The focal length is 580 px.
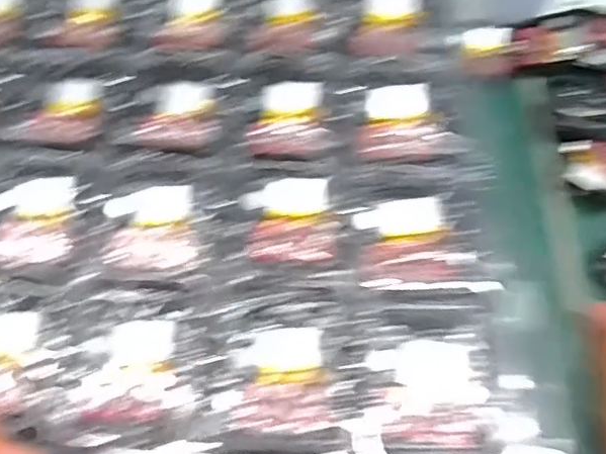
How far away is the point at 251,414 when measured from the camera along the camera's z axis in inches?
7.71

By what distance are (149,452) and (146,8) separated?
203 mm

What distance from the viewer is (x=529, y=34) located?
14.80 inches

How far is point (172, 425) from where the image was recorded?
0.623ft

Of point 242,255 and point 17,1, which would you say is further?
point 17,1

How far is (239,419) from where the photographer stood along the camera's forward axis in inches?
7.66

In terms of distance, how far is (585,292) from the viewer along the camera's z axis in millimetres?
317

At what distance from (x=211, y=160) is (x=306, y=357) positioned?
8.4 cm

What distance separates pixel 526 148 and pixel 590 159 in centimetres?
3.4

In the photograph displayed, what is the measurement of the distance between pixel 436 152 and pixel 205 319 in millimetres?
113

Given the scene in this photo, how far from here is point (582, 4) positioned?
1.299 feet

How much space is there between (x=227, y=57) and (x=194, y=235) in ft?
0.294

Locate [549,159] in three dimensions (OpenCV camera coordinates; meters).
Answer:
(0.141, -0.040, 0.349)

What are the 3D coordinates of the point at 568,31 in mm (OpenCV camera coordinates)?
(164, -123, 373)

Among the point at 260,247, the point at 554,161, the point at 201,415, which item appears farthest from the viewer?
the point at 554,161

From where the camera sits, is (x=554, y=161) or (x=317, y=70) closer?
(x=317, y=70)

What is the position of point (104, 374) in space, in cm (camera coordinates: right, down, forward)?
(-7.0, 5.1, 20.0)

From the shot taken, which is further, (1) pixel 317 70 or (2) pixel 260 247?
(1) pixel 317 70

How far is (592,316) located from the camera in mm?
307

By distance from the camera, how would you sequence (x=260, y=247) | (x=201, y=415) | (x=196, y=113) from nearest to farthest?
1. (x=201, y=415)
2. (x=260, y=247)
3. (x=196, y=113)

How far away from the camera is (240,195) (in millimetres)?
226

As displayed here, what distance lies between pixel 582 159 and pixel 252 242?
0.736 ft

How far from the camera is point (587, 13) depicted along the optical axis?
38.1 centimetres
